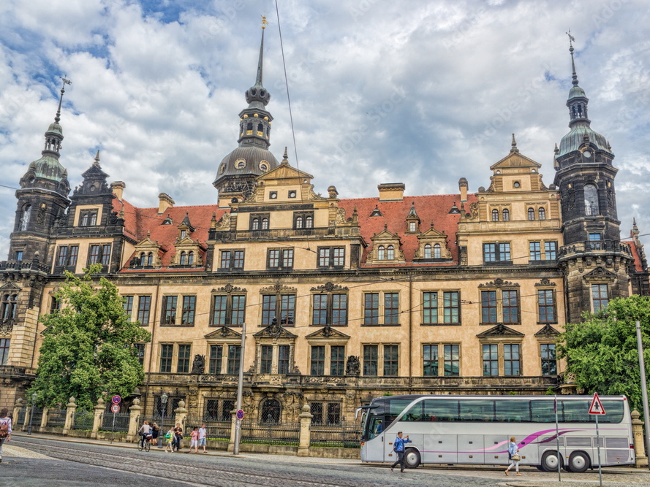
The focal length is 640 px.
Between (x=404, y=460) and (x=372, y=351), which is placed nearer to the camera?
(x=404, y=460)

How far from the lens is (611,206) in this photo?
44.7 meters

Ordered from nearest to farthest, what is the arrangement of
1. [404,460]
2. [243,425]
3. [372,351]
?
[404,460] → [243,425] → [372,351]

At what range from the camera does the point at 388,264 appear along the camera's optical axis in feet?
155

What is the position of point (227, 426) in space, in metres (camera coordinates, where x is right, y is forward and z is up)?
(-6.85, 44.41, -12.83)

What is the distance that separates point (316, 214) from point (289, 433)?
18.5 metres

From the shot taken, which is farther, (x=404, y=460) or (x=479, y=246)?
(x=479, y=246)

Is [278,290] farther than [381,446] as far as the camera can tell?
Yes

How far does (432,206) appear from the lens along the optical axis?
172 feet

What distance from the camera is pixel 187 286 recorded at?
50.0 metres

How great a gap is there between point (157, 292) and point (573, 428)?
32723 millimetres

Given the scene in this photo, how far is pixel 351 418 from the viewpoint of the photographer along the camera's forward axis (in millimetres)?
43218

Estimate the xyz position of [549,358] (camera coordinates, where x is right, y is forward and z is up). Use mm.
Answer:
(15031, 42846, -7690)

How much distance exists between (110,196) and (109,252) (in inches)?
197

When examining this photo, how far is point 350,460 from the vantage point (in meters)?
32.7

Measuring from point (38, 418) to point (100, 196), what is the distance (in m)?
18.6

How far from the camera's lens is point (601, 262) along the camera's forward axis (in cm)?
4227

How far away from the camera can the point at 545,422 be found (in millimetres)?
29430

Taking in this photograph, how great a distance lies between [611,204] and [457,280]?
1183 centimetres

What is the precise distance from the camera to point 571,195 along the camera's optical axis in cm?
4519

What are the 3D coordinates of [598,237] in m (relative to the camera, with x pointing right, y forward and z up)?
(18.55, 43.46, 0.40)

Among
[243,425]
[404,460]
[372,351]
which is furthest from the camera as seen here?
[372,351]

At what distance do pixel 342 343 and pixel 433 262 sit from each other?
8.89 m
